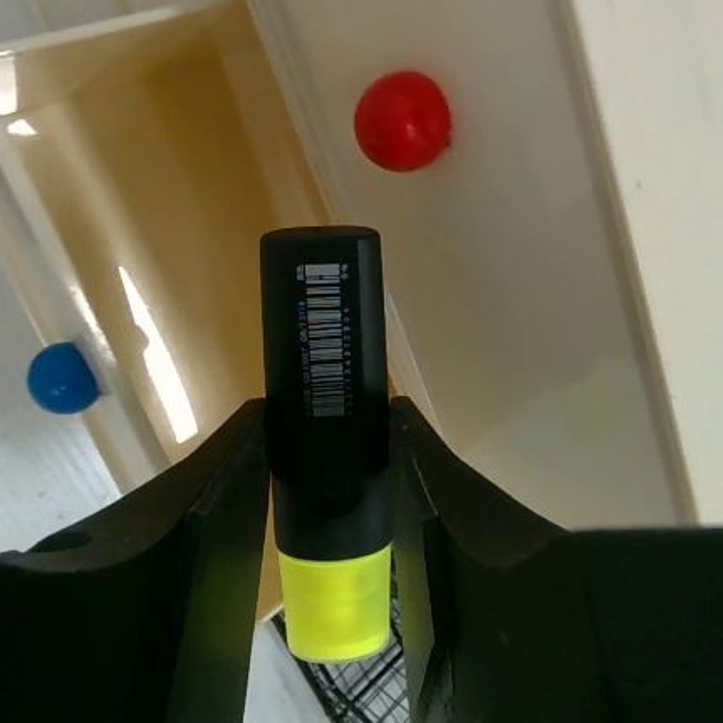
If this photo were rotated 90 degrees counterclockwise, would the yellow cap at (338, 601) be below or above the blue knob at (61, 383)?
Above.
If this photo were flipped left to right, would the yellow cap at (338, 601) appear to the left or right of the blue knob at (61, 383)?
Left.
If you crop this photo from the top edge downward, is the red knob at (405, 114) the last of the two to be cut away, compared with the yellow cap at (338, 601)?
No.
